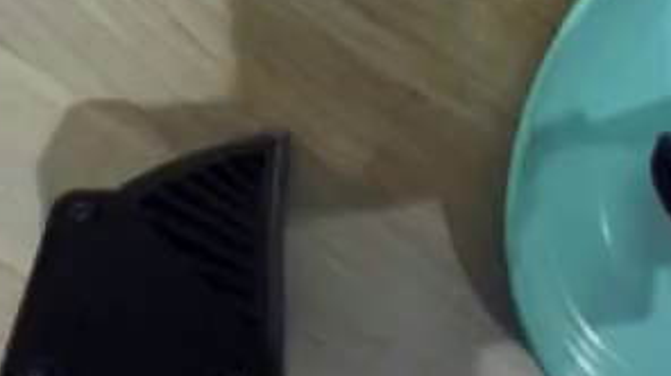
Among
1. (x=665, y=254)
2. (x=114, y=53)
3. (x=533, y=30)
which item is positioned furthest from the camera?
(x=665, y=254)

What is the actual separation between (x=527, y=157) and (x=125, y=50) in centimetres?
10.2

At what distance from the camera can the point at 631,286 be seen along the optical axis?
0.779ft

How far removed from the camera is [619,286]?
236 millimetres

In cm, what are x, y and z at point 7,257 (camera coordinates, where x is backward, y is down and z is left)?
(-20.0, 1.7, 8.0)

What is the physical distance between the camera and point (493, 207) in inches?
8.85

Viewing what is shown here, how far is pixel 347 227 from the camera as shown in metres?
0.217

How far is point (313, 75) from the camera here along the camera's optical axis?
0.203 meters

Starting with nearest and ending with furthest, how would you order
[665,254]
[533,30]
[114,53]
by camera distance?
[114,53]
[533,30]
[665,254]

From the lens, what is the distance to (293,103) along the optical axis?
20.4 centimetres

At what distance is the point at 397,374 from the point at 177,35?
111mm

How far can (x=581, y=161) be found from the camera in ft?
0.724

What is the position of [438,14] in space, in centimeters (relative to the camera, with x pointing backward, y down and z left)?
(-20.5, -4.3, -2.6)

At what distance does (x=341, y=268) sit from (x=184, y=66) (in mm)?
67

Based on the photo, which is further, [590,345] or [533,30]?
[590,345]

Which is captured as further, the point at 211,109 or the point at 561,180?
the point at 561,180

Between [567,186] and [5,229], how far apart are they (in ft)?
0.471

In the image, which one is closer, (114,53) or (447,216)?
(114,53)

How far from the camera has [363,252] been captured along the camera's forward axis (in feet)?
0.723

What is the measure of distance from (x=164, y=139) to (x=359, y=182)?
0.167ft

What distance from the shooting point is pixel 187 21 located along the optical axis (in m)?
0.192

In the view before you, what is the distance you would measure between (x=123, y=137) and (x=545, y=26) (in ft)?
0.361

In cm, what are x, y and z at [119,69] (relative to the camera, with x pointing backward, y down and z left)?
(-19.2, -2.8, 5.2)
